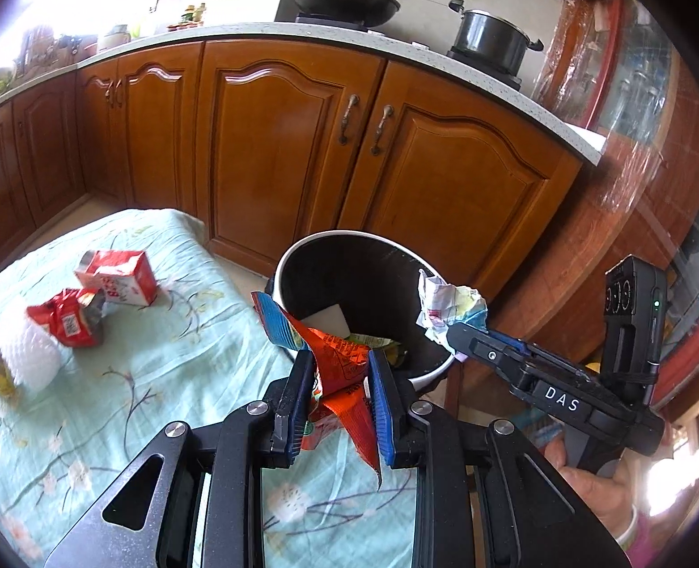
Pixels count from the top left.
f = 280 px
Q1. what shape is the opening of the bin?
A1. The bin's opening is round.

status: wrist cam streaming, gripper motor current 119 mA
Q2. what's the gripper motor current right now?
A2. The gripper motor current is 119 mA.

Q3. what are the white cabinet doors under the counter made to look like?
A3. They're brown, with a wood look.

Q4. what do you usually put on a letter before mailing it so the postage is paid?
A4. A stamp.

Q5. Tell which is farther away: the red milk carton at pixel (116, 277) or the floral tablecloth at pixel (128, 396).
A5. red milk carton

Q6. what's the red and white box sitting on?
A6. The light blue floral cloth.

